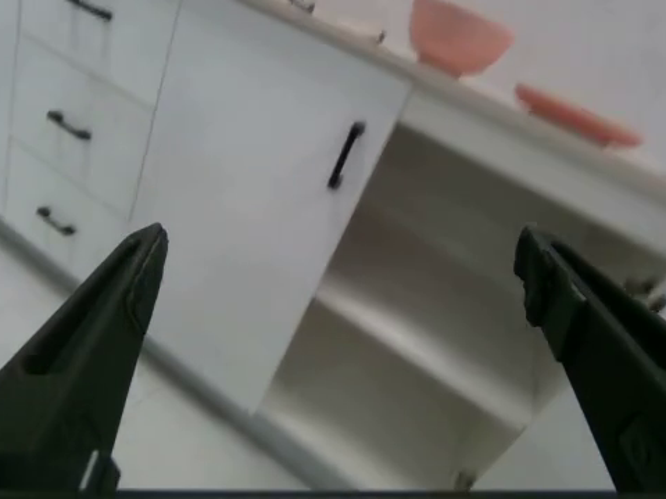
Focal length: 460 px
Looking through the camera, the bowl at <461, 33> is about 57.1 centimetres away.
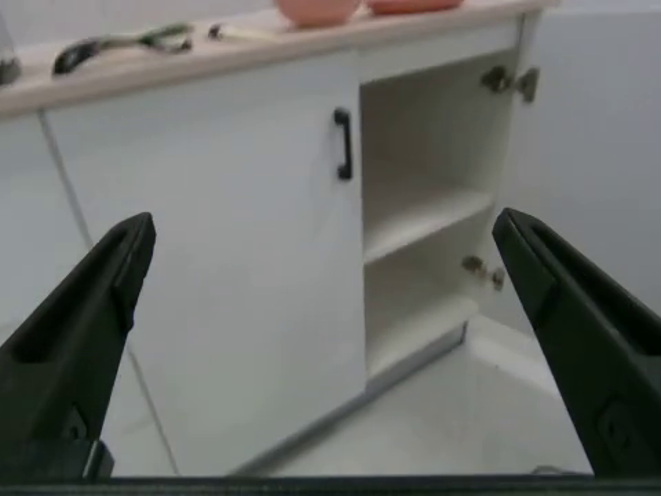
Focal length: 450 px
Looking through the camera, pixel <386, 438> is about 94.0 centimetres away.
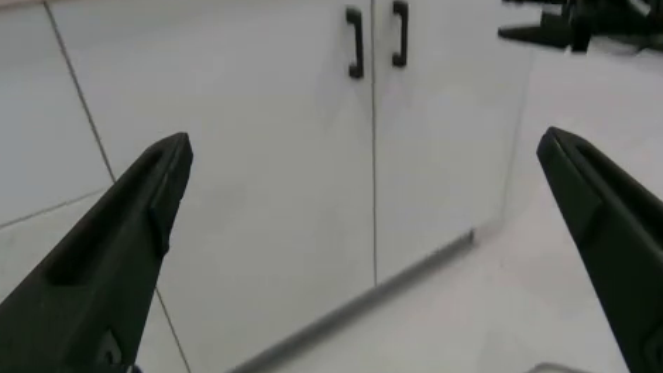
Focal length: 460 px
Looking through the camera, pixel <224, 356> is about 80.8 centimetres away.
